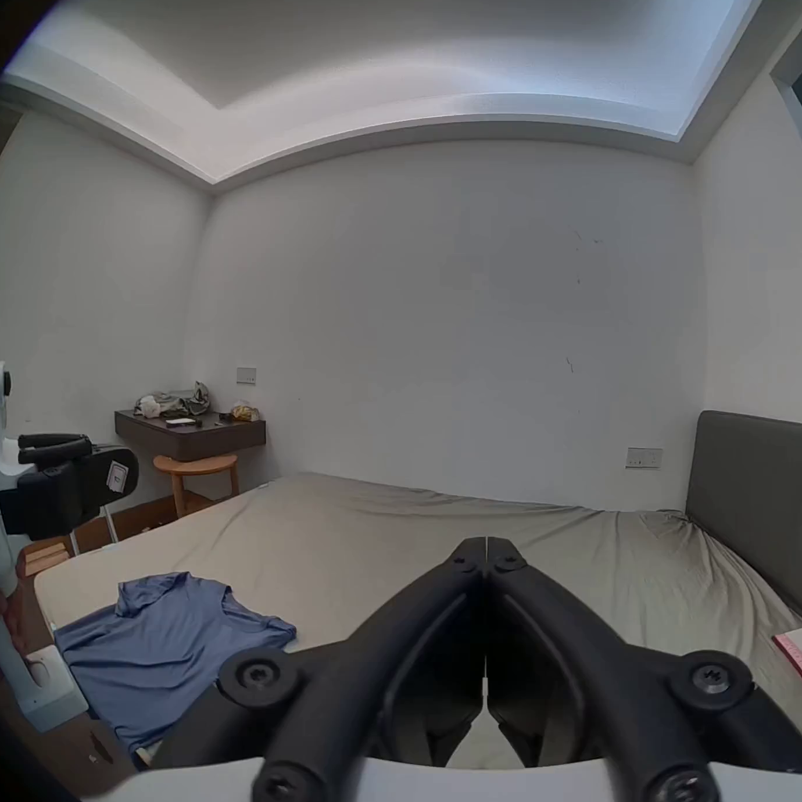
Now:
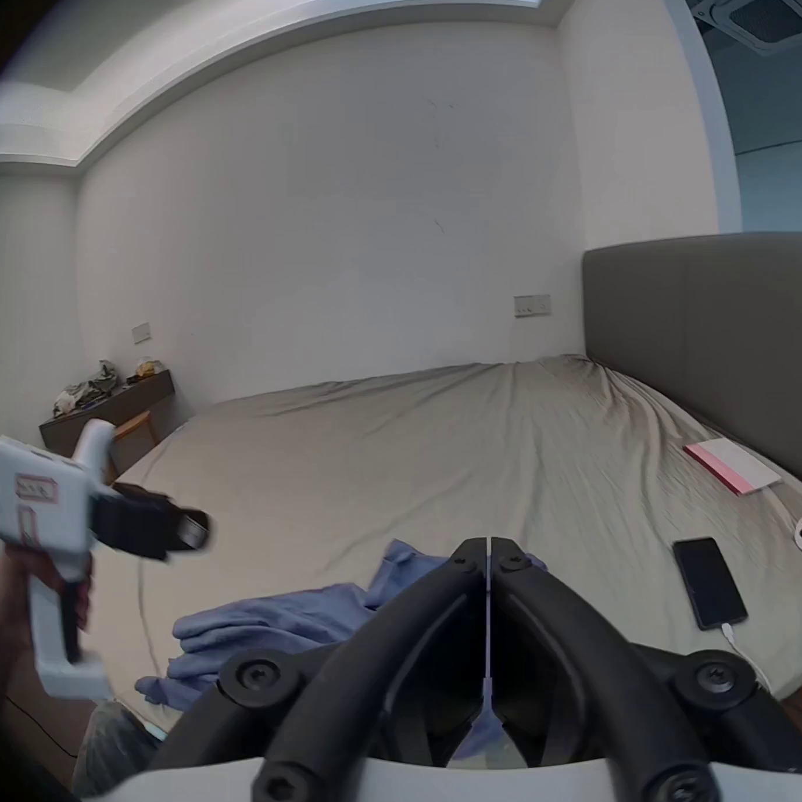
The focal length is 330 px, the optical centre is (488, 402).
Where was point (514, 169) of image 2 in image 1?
[647, 316]
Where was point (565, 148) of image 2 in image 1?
[694, 299]
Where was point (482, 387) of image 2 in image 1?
[586, 539]
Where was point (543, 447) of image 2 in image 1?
[648, 626]
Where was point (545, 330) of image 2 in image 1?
[650, 484]
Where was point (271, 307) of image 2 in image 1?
[386, 402]
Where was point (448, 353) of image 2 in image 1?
[553, 491]
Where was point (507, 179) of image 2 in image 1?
[639, 327]
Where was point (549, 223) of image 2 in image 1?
[672, 377]
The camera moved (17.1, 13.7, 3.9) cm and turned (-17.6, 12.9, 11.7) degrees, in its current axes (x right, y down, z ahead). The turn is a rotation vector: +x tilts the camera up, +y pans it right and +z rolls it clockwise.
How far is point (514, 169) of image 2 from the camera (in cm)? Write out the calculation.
Match in image 1: (647, 316)
Lens distortion: too large to triangulate
Depth by eye ≈ 125.6 cm
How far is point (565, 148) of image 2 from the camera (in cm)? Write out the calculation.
Match in image 1: (694, 299)
Lens distortion: too large to triangulate
Depth by eye ≈ 124.2 cm
